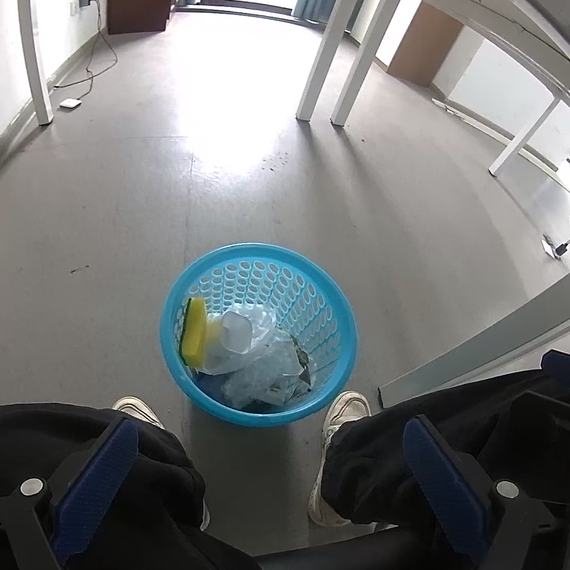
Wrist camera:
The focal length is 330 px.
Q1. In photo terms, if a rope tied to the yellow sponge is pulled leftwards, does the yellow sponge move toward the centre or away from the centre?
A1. away from the centre

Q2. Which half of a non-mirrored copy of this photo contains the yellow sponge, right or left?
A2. left

